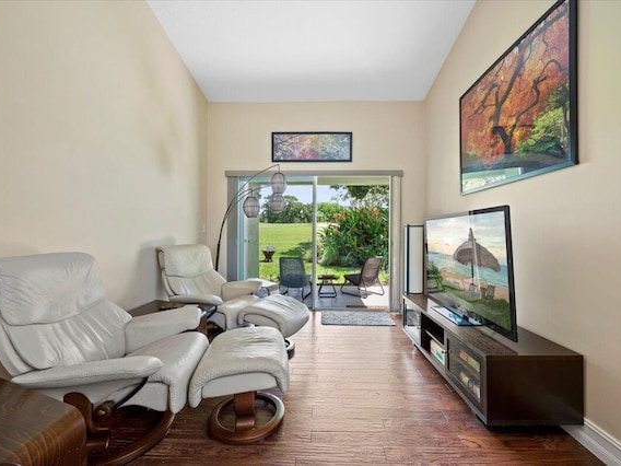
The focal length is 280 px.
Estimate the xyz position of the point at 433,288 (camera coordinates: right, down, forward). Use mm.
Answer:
(1160, 518, 2631)

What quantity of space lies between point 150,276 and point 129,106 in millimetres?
1468

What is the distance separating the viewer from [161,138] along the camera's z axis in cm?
283

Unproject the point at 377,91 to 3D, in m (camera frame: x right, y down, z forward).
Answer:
(0.90, -1.88, 3.75)

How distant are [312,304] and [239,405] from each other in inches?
98.8

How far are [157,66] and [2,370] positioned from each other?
2.62 meters

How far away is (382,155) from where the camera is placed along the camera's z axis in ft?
13.0

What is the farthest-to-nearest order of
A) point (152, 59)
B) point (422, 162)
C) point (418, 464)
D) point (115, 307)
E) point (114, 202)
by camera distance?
point (422, 162) → point (152, 59) → point (114, 202) → point (115, 307) → point (418, 464)

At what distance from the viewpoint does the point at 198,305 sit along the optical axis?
2.40 m

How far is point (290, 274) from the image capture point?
3.94m

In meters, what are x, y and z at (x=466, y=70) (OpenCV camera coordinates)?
(1.51, -1.57, 2.71)

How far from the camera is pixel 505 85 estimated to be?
2.05 metres

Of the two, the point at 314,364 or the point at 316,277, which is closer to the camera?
the point at 314,364

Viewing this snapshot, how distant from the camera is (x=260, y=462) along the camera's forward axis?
1.39m

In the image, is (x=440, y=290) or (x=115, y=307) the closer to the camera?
(x=115, y=307)

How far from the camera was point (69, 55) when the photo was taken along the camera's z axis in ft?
5.70

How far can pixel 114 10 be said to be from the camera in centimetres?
212

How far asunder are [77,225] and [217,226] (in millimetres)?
2297

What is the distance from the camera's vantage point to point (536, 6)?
178cm

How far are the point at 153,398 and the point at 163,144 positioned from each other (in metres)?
2.36

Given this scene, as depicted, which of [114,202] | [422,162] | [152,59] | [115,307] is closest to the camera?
[115,307]

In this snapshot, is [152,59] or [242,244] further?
[242,244]

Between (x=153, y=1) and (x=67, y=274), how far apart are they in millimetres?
2426
